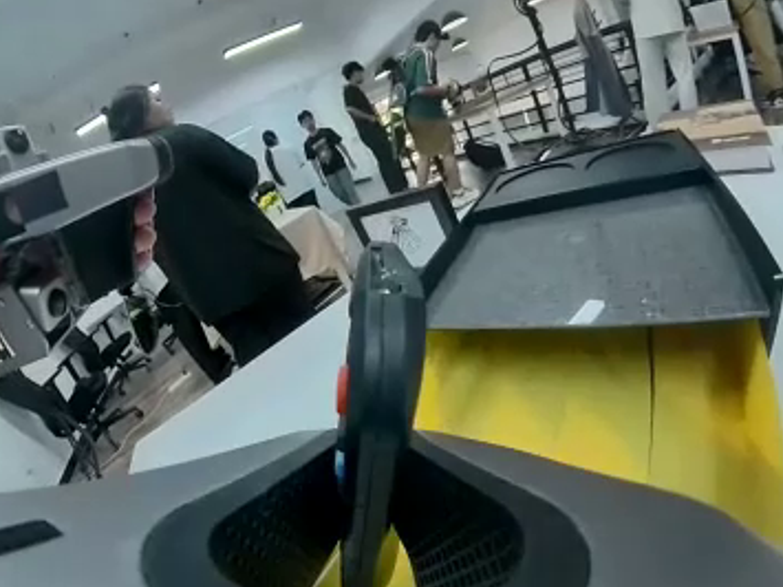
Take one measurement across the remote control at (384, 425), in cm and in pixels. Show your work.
True size: about 1.6 cm
Edge pixels: (341, 421), (411, 428)
Size in the image = sqrt((411 - 341)^2 + (428 - 421)^2) = 70 px
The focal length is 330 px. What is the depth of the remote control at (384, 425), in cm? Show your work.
Depth = focal length * true size / size in the image = 330 * 1.6 / 70 = 7.5 cm
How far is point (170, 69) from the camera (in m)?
4.53
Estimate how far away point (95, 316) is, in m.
3.23
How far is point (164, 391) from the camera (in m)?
2.71
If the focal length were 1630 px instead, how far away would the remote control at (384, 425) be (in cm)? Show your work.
Depth = focal length * true size / size in the image = 1630 * 1.6 / 70 = 37.3 cm
